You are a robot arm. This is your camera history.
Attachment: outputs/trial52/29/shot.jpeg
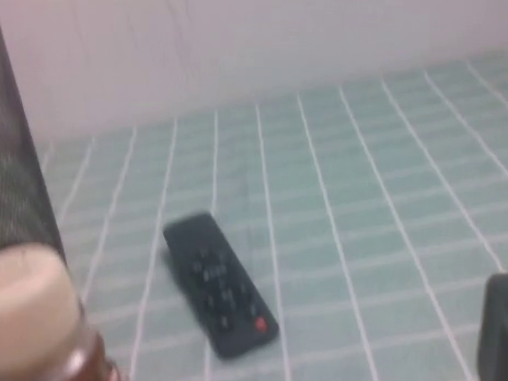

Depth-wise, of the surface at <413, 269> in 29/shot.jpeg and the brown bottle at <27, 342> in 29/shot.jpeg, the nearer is the brown bottle at <27, 342> in 29/shot.jpeg.
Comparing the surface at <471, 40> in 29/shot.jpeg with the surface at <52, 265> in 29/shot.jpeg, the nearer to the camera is the surface at <52, 265> in 29/shot.jpeg.
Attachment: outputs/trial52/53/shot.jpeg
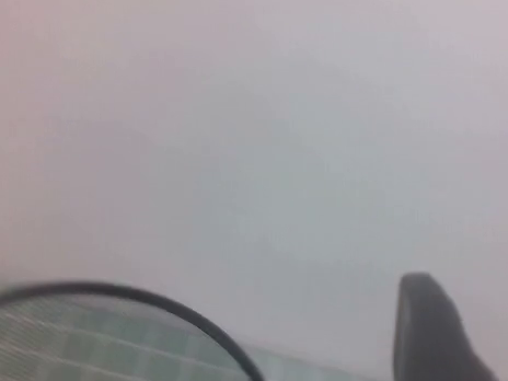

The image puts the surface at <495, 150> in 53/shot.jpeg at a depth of 21.4in.
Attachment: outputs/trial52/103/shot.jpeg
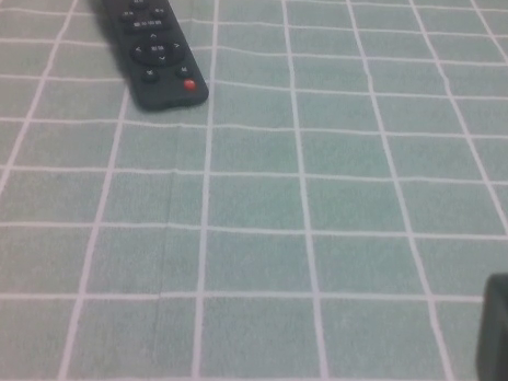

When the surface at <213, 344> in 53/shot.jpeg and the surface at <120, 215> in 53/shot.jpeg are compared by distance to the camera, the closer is the surface at <120, 215> in 53/shot.jpeg.
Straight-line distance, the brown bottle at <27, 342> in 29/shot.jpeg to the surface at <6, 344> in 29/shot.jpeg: 0.2in.
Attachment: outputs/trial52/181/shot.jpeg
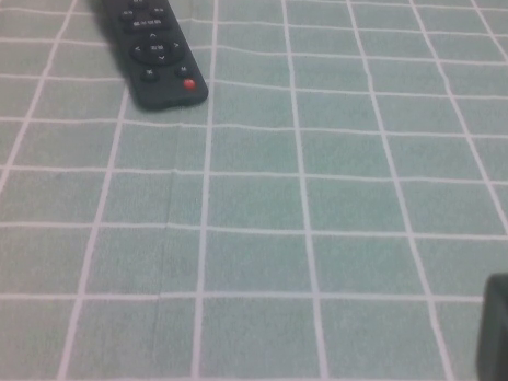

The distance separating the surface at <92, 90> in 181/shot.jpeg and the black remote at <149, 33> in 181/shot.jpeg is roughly 2.1in.
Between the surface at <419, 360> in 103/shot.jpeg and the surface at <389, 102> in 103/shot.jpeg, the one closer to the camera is the surface at <419, 360> in 103/shot.jpeg.
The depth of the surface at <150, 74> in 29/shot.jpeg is 30.0in.
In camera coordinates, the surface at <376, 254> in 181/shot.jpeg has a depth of 12.3in.
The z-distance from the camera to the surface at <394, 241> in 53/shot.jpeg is 24.5in.
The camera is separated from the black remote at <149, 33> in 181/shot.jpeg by 16.7in.
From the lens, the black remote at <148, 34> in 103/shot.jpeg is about 16.7in away.
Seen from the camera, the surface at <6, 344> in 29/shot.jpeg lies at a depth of 7.7in.
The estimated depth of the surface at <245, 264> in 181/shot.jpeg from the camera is 11.9in.
